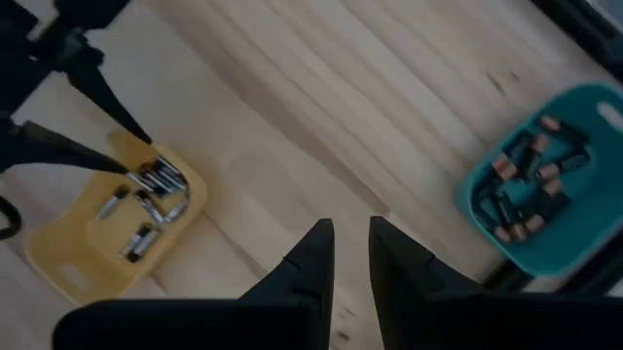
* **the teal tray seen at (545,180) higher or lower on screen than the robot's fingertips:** higher
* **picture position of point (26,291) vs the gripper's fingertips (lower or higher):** lower
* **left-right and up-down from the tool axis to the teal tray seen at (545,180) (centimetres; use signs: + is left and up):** -21.3, -5.5
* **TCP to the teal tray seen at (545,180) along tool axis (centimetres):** 18.9
